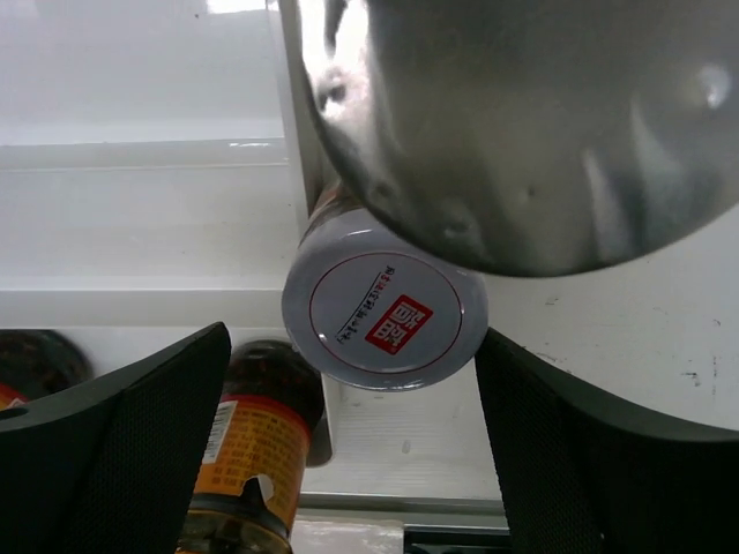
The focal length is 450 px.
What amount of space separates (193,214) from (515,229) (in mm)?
193

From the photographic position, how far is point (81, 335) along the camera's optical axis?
0.266 m

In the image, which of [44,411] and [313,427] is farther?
[313,427]

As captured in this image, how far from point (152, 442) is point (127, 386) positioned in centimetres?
1.7

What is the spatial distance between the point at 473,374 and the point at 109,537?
21.4 cm

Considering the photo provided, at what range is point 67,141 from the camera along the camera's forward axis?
0.654ft

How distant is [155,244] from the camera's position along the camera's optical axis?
0.227 meters

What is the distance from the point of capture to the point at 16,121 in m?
0.196

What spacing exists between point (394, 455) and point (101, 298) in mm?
211

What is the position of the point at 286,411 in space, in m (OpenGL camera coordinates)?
(-0.041, -0.064, -0.225)

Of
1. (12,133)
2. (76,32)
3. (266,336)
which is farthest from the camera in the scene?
(266,336)

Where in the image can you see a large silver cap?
(520, 128)

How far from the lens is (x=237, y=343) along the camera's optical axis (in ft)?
0.855

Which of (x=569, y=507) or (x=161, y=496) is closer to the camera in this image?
(x=569, y=507)

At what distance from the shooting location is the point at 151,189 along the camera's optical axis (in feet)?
0.691

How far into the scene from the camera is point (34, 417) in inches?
2.90

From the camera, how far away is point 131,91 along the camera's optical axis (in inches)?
7.34

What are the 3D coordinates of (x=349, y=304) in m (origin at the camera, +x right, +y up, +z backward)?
(-0.006, -0.006, -0.133)
